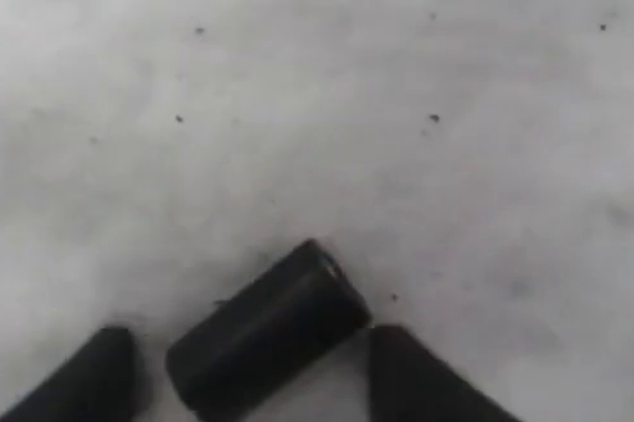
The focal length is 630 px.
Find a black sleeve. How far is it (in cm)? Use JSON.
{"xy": [271, 329], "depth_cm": 10.6}
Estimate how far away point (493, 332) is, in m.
0.121
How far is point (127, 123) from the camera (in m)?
0.111
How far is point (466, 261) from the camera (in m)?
0.118
